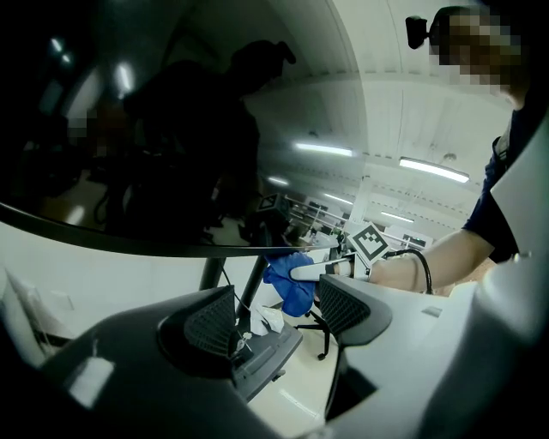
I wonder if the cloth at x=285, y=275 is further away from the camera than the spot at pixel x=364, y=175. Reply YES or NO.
NO.

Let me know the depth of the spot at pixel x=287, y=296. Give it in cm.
Its depth is about 21.0 centimetres.

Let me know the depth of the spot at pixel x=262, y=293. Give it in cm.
The camera is 101.6 centimetres from the spot at pixel x=262, y=293.

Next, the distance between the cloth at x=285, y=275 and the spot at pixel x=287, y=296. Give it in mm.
Somewhere around 38 millimetres.

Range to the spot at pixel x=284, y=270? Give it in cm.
About 23.0 centimetres.

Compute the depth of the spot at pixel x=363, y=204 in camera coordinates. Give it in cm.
The spot at pixel x=363, y=204 sits about 298.4 centimetres away.

